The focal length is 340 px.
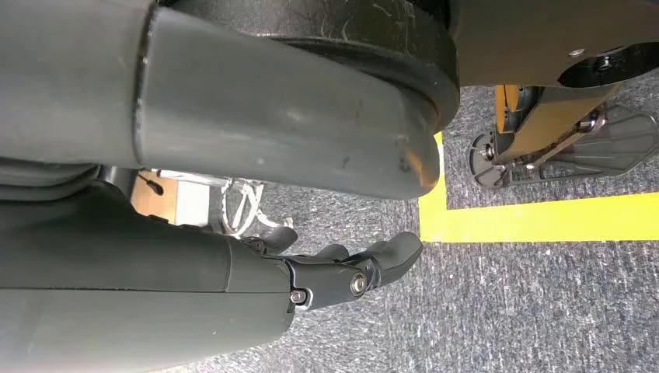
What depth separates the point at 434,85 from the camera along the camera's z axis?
74 millimetres

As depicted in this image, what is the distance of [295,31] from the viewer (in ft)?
0.189

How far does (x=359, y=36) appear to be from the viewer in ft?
0.197

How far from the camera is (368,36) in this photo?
6.0 centimetres

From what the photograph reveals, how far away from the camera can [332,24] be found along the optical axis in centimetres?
5.9

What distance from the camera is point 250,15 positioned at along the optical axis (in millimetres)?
58

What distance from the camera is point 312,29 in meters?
0.058
